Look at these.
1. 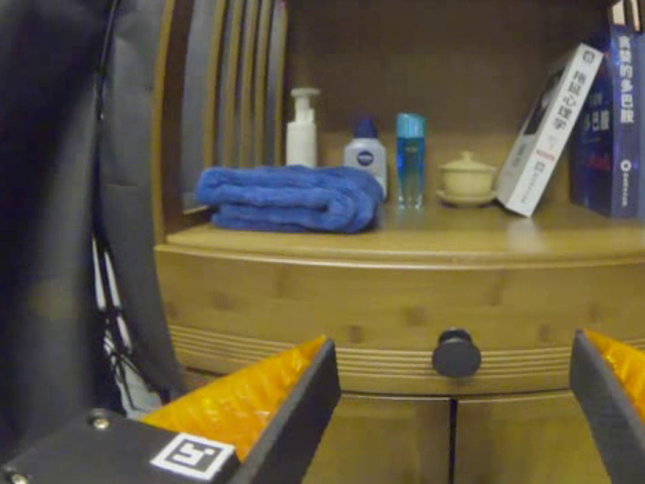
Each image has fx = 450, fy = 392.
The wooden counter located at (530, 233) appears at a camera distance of 41.5 cm.
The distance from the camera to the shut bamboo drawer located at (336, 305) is 38.0 cm.
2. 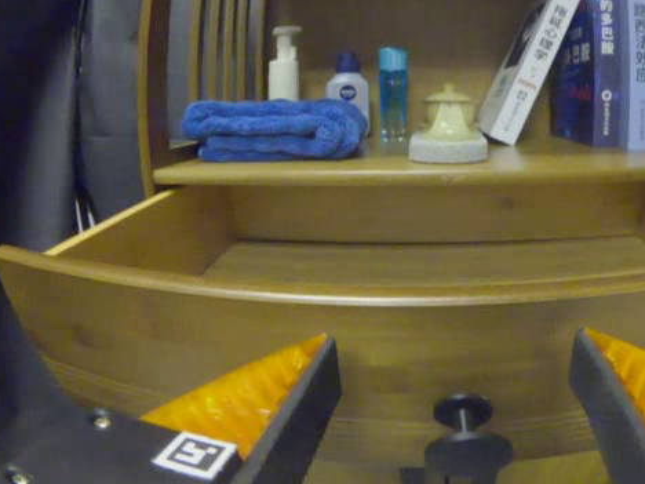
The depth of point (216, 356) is 18.8 cm.
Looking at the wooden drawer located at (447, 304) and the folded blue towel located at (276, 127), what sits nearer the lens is the wooden drawer.
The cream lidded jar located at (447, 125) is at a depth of 38.3 cm.
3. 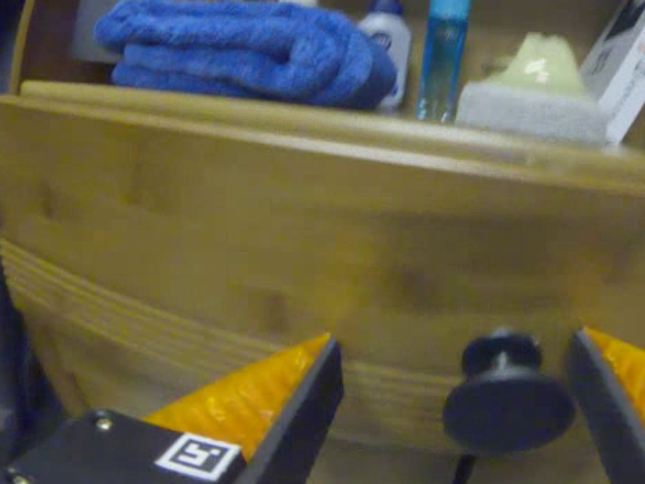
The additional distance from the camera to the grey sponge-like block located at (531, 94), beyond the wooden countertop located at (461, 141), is 2.7 cm.
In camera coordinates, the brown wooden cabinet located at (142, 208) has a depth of 17.7 cm.
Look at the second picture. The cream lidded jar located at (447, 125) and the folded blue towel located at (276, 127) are 15.9 cm apart.
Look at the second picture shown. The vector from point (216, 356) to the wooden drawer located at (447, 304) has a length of 10.2 cm.
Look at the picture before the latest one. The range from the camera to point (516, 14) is 57.1 cm.
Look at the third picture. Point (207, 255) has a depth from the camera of 17.2 cm.
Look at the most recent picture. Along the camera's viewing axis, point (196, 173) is 16.4 cm out.
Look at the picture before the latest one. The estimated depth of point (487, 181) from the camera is 34.8 cm.
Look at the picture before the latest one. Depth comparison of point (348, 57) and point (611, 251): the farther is point (348, 57).
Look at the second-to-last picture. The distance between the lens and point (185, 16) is 63.4 cm.
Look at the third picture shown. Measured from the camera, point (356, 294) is 15.8 cm away.
